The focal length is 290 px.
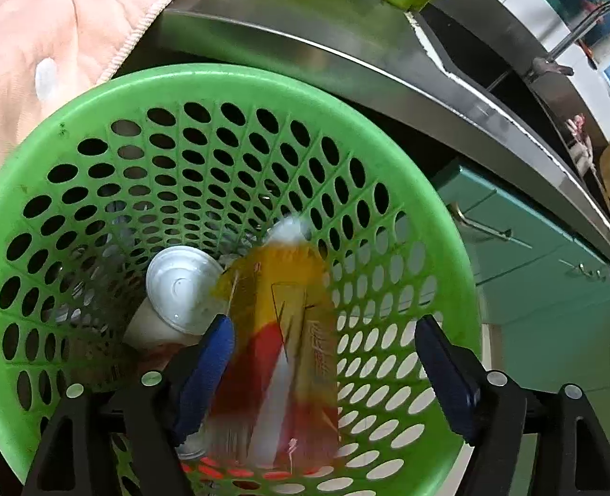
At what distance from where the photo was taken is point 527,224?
30.9 cm

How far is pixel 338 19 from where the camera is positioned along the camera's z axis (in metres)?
0.175

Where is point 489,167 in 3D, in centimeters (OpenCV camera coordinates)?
(16.9, -7.4, 22.3)

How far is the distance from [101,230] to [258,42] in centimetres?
16.6

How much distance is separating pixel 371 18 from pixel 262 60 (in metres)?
0.137

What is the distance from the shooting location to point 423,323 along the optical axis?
101mm

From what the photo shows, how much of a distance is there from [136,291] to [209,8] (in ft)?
0.823

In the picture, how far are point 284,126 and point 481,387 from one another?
0.584 feet

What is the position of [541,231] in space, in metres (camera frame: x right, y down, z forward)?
(0.341, -0.023, 0.322)

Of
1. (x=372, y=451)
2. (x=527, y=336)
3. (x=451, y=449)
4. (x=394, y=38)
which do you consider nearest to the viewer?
(x=451, y=449)

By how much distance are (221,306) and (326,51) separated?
0.243 m

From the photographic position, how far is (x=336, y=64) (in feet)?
0.511

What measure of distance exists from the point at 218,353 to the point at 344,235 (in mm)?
151

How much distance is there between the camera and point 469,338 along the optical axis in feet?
0.468

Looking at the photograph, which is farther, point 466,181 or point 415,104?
point 466,181

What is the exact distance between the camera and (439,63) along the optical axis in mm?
210

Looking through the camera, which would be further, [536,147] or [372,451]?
[536,147]

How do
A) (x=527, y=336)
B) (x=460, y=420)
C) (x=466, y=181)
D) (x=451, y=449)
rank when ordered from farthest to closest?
(x=527, y=336)
(x=466, y=181)
(x=451, y=449)
(x=460, y=420)

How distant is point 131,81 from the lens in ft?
0.396

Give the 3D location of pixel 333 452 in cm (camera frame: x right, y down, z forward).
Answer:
(1.6, 13.2, 15.4)

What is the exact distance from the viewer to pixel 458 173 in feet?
0.785

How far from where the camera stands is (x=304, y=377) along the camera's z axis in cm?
17.1

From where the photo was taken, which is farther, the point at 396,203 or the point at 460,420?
the point at 396,203
